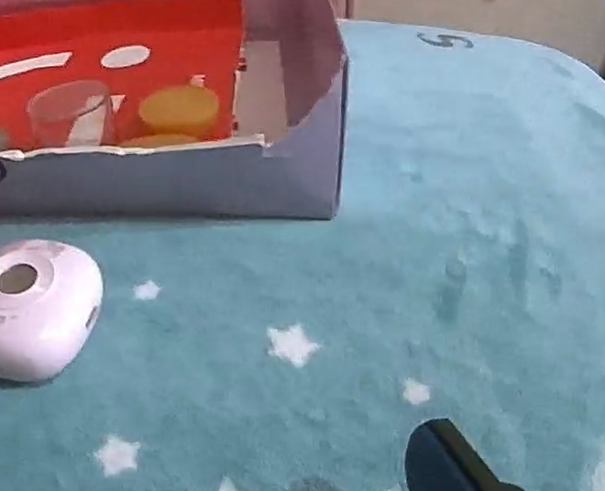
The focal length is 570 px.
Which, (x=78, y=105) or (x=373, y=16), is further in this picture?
(x=373, y=16)

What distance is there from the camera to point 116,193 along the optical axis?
0.204m

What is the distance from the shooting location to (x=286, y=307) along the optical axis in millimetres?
187

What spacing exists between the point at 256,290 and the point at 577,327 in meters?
0.118

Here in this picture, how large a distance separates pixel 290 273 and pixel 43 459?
0.341ft

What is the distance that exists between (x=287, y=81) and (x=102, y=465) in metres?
0.247

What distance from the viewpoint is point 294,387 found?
0.162 m

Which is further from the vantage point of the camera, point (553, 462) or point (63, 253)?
point (63, 253)

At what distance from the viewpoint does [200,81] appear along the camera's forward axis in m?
0.310

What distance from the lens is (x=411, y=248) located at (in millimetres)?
213

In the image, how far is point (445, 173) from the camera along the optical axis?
0.841ft

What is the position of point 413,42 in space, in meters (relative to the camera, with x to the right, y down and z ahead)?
(0.088, -0.148, 0.395)

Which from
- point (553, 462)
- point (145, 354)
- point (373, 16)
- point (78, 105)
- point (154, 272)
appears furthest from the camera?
point (373, 16)

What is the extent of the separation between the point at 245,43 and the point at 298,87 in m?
0.082

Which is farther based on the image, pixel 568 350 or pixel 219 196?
pixel 219 196

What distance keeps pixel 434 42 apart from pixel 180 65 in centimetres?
19.3

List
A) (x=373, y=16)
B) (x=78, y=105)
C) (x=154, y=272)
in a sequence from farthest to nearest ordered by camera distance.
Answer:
1. (x=373, y=16)
2. (x=78, y=105)
3. (x=154, y=272)

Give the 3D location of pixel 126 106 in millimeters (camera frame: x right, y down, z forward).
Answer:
(-93, -77, 289)

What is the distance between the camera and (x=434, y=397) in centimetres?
16.2

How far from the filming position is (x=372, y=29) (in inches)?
16.12

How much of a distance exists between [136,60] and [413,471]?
0.309 m

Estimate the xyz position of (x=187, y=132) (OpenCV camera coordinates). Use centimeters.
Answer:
(-5.0, -5.1, 24.3)

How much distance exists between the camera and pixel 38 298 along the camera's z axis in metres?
0.150
